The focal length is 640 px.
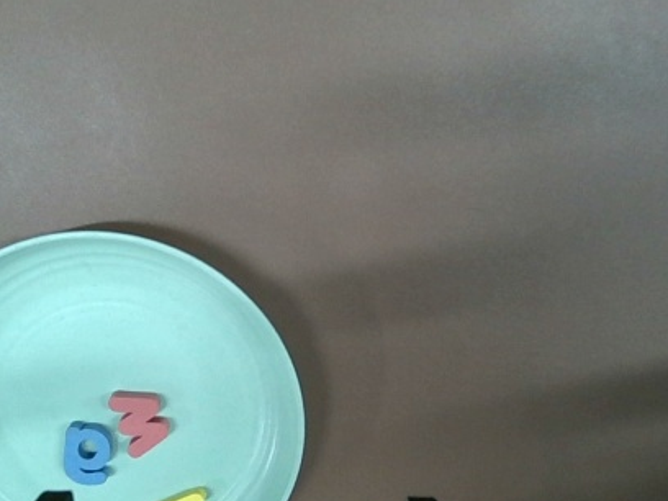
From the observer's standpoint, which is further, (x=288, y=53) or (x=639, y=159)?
(x=639, y=159)

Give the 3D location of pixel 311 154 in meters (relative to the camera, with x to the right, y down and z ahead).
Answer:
(-0.011, -0.046, 0.312)

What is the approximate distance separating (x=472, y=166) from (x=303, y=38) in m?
0.102

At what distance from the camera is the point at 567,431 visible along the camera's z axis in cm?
36.2

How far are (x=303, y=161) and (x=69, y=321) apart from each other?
14.1 cm

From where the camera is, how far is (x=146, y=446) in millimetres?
319

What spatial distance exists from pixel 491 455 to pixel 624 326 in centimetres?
10.1

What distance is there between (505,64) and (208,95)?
142 millimetres

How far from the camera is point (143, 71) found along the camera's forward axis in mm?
293

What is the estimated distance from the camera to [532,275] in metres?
0.340

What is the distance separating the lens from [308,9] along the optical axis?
29.8 centimetres

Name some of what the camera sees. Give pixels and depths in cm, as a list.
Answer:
- green plate [30, 334]: 30.5 cm

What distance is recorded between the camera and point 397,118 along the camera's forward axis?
0.314 m

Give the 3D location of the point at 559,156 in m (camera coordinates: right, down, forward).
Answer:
(0.111, -0.046, 0.329)

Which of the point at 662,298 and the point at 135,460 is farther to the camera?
the point at 662,298

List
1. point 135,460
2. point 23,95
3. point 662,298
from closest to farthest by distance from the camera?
point 23,95 < point 135,460 < point 662,298

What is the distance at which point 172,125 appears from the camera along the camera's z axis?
299 mm

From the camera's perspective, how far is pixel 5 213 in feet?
0.972
